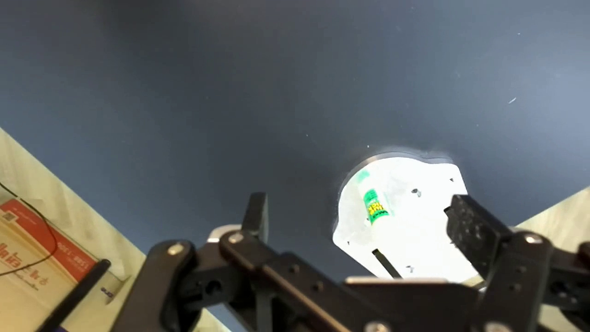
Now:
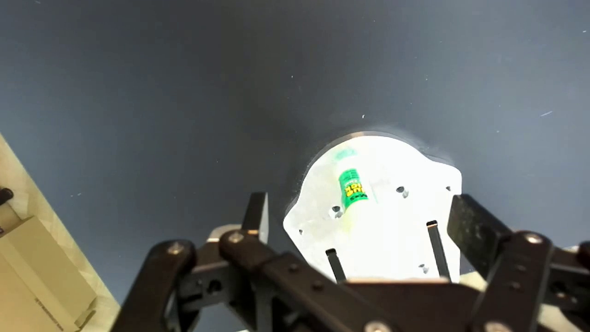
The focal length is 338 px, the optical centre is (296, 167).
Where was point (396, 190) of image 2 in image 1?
[411, 192]
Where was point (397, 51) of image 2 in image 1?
[378, 94]
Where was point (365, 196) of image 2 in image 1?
[384, 212]
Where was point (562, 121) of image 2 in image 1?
[528, 102]
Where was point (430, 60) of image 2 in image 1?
[406, 92]
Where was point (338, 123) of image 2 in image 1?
[351, 156]
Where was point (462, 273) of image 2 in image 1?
hidden
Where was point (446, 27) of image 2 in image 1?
[410, 66]
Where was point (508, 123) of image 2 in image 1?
[484, 117]
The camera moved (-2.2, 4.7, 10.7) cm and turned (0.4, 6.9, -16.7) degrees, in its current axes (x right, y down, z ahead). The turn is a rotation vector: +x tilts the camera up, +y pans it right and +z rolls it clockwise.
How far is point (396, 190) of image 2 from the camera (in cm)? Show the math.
Match in image 1: (411, 192)
Lens distortion: small
Without the rotation = (411, 192) rotated by (-0.4, -6.9, 16.7) degrees = (356, 219)
Disparity in x = 356 - 396 = -40 px
Pixels from centre = 356 - 296 = 60 px
Depth = (focal length · move right - pixels from centre · move ahead) / disparity = (338 · (-2.2) - 60 · 10.7) / (-40) = (-743.6 - 642) / (-40) = -1385.6 / (-40) = 34.6 cm
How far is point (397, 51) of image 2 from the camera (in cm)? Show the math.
Match in image 1: (378, 94)
Lens distortion: small
Without the rotation = (378, 94) rotated by (-0.4, -6.9, 16.7) degrees = (353, 118)
Disparity in y = 118 - 51 = 67 px
Pixels from centre = 118 - 167 = -49 px
Depth = (focal length · move down - pixels from centre · move ahead) / disparity = (338 · 4.7 - (-49) · 10.7) / 67 = (1588.6 - (-524.3)) / 67 = 2112.9 / 67 = 31.5 cm
